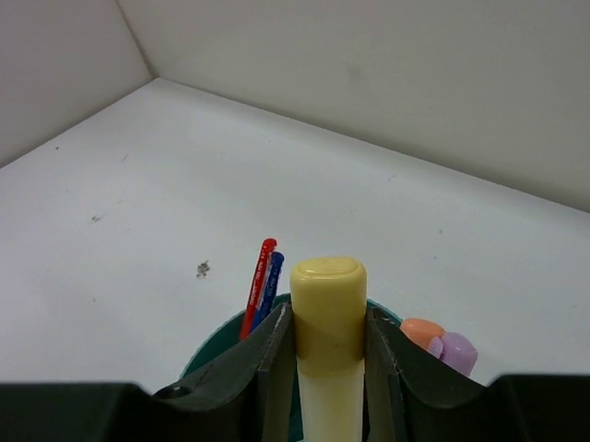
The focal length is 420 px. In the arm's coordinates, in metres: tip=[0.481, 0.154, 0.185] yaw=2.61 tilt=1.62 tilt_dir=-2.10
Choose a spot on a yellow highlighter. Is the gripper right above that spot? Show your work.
Yellow highlighter: pixel (326, 284)
Going straight down, the gripper lands at: (329, 314)
Offset right in the image ≈ 0.003 m
Offset up in the image ≈ -0.007 m (measured in the arm's xy plane; from this camera angle, the point appears above the landing spot)
Image right, in the arm's axes = (cos(yaw), sin(yaw)) = (cos(2.61), sin(2.61)) = (-0.862, 0.507)
Image up, in the arm's axes = (-sin(yaw), cos(yaw)) = (-0.507, -0.862)
Move = offset right · image right + offset up · image up = 0.003 · (-0.862, 0.507) + (-0.007) · (-0.507, -0.862) = (0.001, 0.008) m
Target = tip + move = (0.481, 0.154) + (0.001, 0.008) = (0.482, 0.162) m
Distance to move = √(0.001² + 0.008²) = 0.008 m
Lined up (within 0.02 m)? 0.008 < 0.02, so yes
